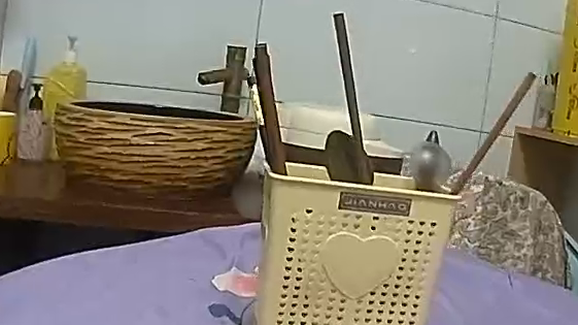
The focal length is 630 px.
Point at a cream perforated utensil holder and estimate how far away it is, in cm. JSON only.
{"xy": [353, 257], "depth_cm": 45.1}
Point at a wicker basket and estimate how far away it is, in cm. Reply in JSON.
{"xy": [154, 150], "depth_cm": 102.1}
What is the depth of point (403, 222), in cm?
44.7
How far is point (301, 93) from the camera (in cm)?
146.8
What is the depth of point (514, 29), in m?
1.50
